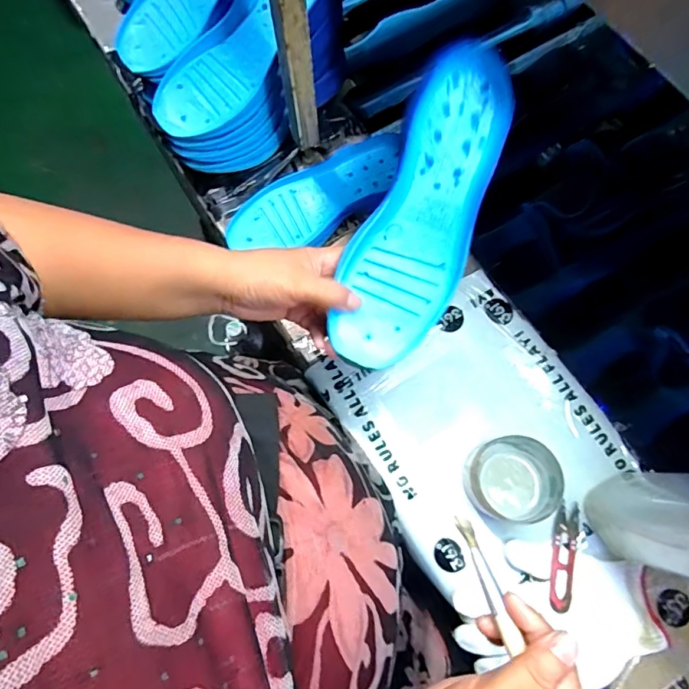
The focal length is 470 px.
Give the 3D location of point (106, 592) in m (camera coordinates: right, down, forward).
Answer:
(-0.085, 0.088, 0.167)

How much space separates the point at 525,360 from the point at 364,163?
1.003 ft

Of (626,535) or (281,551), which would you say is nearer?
(281,551)

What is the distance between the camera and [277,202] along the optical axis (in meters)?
0.581

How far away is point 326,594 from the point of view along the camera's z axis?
0.966ft

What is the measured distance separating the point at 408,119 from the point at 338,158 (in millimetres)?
238

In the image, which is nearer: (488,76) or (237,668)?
(237,668)

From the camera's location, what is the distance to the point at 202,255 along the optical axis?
36.8cm

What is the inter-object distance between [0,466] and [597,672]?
52.3 centimetres

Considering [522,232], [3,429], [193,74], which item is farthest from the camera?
[522,232]

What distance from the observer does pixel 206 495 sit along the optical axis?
0.215 m

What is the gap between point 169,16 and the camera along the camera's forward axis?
569 mm

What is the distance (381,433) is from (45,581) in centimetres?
37.7

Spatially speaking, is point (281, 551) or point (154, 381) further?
point (281, 551)

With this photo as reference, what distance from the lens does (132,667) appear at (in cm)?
16.6

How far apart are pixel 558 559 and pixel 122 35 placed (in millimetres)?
772

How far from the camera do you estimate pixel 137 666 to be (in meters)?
0.168

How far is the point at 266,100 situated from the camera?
55.3 cm

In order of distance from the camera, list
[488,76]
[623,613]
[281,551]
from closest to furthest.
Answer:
[281,551], [488,76], [623,613]

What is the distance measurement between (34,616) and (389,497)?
37.0cm

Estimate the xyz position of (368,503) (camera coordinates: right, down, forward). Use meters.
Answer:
(0.018, 0.123, 0.362)

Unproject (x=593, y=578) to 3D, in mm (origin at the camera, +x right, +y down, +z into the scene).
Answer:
(244, 229, 458)

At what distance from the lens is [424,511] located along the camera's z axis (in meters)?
0.485
